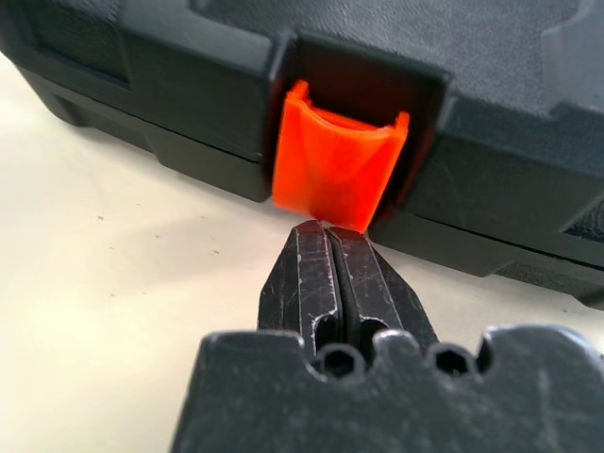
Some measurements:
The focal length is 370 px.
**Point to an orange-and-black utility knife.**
I don't see the orange-and-black utility knife anywhere in the frame.

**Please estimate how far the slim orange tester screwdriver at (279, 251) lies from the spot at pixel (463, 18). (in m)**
I can't answer that: there isn't a slim orange tester screwdriver in the photo.

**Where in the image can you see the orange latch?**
(335, 166)

